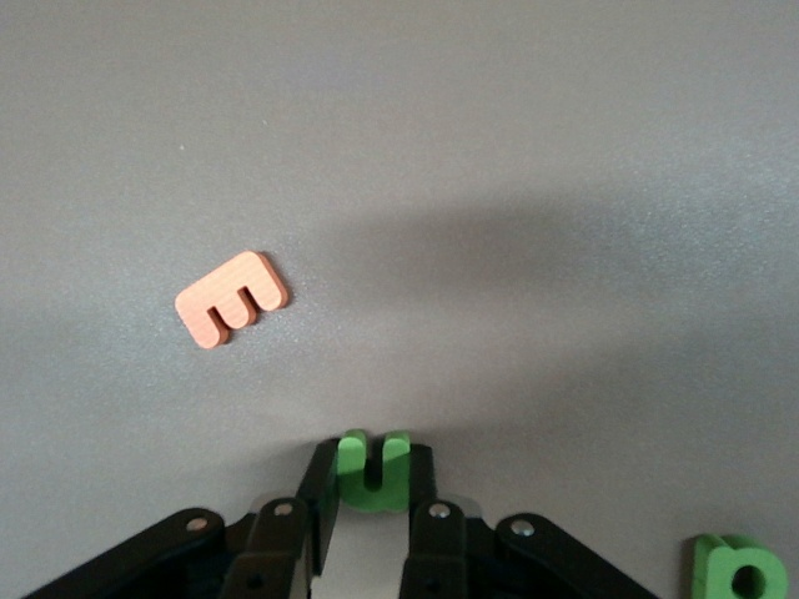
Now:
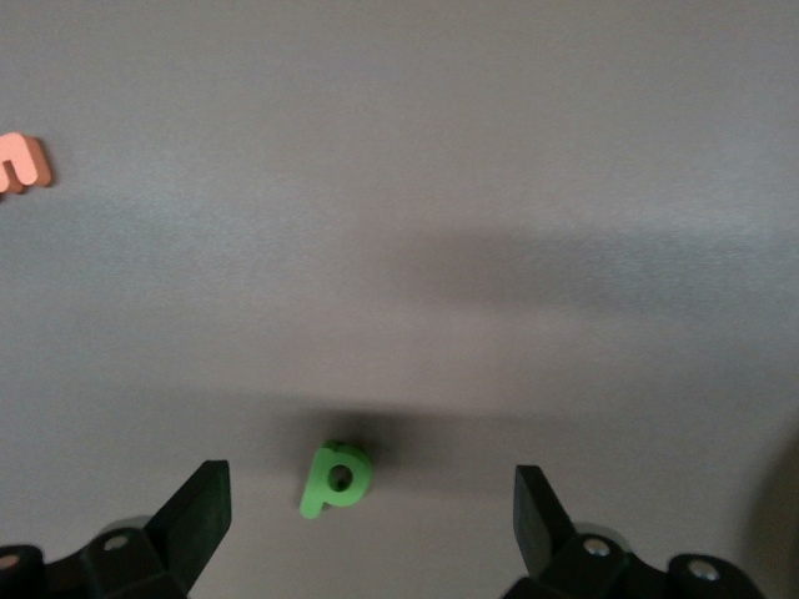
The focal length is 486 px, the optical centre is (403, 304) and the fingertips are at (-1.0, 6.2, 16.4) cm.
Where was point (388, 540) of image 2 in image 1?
out of view
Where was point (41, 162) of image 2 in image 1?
[277, 280]
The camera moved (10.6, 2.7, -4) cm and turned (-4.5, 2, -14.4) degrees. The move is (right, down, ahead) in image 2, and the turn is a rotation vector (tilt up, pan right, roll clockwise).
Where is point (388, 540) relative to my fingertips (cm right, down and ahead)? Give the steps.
Same point in image 1: out of view, so can't triangulate
Depth by eye ≈ 21.0 cm
Right of the camera = (x - centre x) × depth / focal length = (388 - 403) × 21.0 / 486 = -0.6 cm
Down from the camera = (y - centre y) × depth / focal length = (540 - 304) × 21.0 / 486 = 10.2 cm
From the fingertips = (right, down, depth) - fingertips = (-0.6, 10.2, 21.0) - (-1.0, 6.2, 16.4) = (0.4, 4.0, 4.6) cm
If I closed now, would that point be between the fingertips? no
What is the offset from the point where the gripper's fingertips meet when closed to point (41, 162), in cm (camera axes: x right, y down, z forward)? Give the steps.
Same point in image 1: (277, 280)
Lens distortion: small
Corrected for the turn = (277, 280) rotated by (4.5, -2, 14.4) degrees = (273, 208)
Parallax in x = 273 - 41 = 232 px
Pixels from centre = 273 - 403 = -130 px
Depth = (focal length × move right - pixels from centre × move ahead) / parallax = (486 × 10.6 - (-130) × (-4)) / 232 = (5151.6 - 520) / 232 = 4631.6 / 232 = 20.0 cm
Right of the camera ≈ -15.1 cm
Down from the camera ≈ -5.9 cm
From the fingertips = (right, down, depth) - fingertips = (-15.1, -5.9, 20.0) - (-1.0, 6.2, 16.4) = (-14.1, -12.1, 3.6) cm
If I closed now, would that point be between the fingertips? no
